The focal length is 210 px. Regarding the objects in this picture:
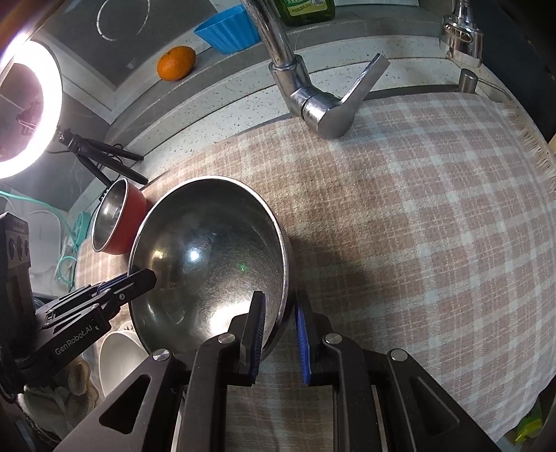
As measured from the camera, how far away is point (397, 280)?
149 millimetres

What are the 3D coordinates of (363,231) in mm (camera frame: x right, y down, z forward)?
(69, -8, 167)

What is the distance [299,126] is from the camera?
21.1 centimetres

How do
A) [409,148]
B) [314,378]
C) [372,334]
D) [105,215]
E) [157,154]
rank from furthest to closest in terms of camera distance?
[157,154] > [105,215] > [409,148] > [372,334] > [314,378]

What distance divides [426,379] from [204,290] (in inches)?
6.85

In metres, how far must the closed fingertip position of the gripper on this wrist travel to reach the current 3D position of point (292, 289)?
0.018

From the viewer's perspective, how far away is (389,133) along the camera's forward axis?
0.178m

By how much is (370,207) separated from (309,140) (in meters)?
0.096

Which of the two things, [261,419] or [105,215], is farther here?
[105,215]

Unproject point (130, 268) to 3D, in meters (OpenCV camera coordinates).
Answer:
(-0.129, 0.024, 0.153)

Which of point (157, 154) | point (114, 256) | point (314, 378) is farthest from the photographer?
point (157, 154)

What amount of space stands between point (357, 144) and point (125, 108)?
532 mm

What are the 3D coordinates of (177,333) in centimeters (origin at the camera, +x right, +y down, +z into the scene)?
(-8.7, 7.9, 15.5)

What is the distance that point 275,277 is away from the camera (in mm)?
155

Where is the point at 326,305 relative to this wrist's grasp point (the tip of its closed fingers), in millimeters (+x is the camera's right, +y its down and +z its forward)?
(36, 15, 34)

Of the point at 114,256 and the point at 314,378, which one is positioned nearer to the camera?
the point at 314,378

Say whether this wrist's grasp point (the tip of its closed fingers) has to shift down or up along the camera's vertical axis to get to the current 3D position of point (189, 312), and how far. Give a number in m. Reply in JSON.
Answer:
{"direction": "down", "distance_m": 0.026}

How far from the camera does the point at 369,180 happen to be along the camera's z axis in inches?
6.87

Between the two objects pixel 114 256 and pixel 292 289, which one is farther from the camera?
pixel 114 256

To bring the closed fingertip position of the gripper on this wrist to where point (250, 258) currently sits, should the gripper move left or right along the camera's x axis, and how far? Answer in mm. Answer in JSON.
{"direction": "left", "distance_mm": 25}

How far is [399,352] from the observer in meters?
0.064

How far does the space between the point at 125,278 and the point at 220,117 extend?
0.302 meters

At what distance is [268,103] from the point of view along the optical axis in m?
0.288

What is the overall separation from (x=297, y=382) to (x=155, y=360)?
13.6 centimetres

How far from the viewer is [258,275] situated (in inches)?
6.50

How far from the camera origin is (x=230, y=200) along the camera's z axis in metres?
0.158

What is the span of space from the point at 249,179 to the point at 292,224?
7.2 cm
